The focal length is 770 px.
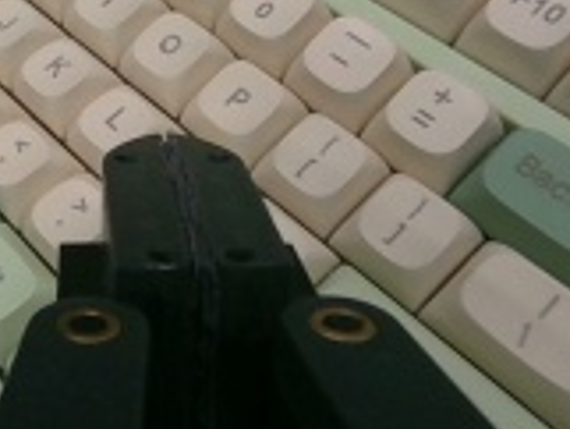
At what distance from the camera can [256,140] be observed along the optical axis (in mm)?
143

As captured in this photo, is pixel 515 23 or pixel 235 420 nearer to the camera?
pixel 235 420

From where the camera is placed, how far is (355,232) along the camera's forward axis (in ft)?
0.443

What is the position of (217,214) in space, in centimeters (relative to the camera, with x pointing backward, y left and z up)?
(-7.9, 0.7, 0.0)

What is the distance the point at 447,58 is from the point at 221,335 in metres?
0.095

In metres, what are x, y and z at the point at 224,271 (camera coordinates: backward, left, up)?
(-0.071, 0.006, -0.005)

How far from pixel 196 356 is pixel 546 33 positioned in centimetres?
9.8

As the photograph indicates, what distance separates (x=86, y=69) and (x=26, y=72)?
0.013 m

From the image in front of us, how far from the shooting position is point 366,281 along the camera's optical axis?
13.4cm

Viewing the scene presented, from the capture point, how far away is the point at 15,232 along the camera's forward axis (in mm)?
138

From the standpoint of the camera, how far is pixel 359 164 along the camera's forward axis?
0.139m

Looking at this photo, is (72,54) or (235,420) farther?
(72,54)

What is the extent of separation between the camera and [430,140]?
0.139 meters

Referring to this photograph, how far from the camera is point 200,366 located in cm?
7.6

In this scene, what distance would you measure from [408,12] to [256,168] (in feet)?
0.144

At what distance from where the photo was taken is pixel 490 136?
0.141m

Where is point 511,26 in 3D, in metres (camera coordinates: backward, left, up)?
(-0.146, -0.039, 0.033)

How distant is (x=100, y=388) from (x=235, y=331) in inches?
0.67

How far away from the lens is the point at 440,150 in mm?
138

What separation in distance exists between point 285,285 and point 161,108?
0.087 meters

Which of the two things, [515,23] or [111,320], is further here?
[515,23]
